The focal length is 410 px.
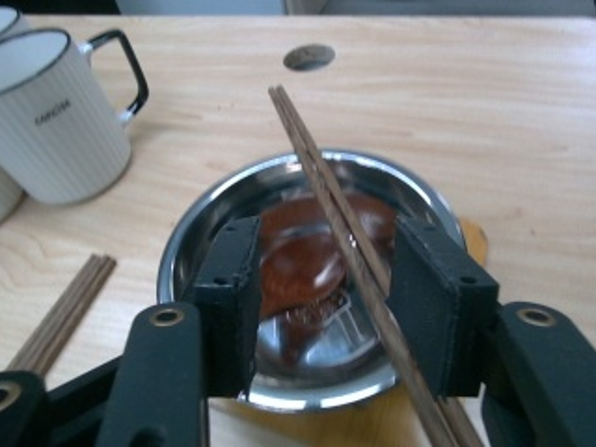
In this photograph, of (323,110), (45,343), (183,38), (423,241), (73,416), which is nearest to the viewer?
(73,416)

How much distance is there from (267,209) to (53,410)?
0.568 ft

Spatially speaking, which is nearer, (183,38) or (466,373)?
(466,373)

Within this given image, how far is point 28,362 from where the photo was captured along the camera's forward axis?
0.218 m

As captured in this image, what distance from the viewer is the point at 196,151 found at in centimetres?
31.9

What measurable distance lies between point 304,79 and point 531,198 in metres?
0.212

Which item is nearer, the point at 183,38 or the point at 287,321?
the point at 287,321

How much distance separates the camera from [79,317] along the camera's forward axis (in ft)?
0.768

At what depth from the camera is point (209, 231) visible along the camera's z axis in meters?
0.211

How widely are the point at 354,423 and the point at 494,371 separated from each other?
121 millimetres

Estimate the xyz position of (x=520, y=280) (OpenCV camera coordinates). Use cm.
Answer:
(11.5, 2.9, 21.0)

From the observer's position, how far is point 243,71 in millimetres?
387

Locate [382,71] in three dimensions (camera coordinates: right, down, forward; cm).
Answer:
(7.3, -13.1, 35.0)

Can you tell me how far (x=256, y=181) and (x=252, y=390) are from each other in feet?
0.370

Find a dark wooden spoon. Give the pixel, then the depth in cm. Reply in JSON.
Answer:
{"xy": [310, 256], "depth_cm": 21.4}

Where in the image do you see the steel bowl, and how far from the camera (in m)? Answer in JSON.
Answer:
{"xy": [334, 351], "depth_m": 0.198}

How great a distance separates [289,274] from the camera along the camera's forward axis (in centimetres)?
20.6

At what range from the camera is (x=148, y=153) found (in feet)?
1.075

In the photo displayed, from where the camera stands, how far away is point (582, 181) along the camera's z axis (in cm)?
24.4
